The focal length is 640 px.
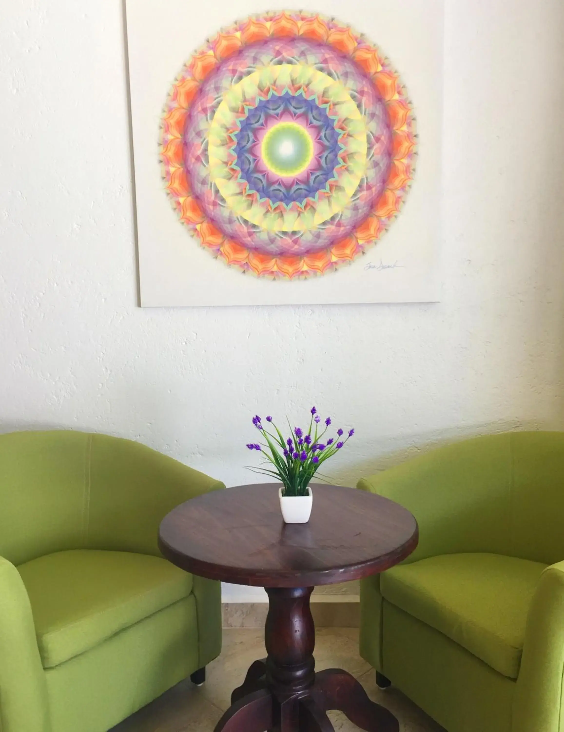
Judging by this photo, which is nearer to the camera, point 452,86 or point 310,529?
point 310,529

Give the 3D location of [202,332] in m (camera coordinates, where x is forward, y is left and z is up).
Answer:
(2.47, 0.31, 0.13)

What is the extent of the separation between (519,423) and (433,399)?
340 millimetres

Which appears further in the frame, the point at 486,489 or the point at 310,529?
the point at 486,489

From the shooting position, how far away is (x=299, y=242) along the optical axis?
2396 millimetres

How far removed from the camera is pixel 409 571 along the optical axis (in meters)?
1.96

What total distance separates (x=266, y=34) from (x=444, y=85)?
0.67m

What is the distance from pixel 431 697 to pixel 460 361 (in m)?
1.17

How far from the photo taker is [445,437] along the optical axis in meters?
2.48

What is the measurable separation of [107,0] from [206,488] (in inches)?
70.5

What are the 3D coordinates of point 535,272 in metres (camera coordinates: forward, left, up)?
(2.38, -0.95, 0.35)

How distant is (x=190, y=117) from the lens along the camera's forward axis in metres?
2.36

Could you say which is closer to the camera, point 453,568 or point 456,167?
point 453,568

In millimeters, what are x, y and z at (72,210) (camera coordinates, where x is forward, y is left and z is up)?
(2436, 800, 594)

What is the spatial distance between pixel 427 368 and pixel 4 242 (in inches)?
67.1

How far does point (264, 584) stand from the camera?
1.47m

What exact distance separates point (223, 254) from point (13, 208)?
0.83 metres

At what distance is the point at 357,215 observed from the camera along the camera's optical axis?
2.38m

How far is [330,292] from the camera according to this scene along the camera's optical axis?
94.9 inches

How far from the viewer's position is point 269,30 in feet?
7.54

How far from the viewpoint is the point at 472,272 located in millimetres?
2398
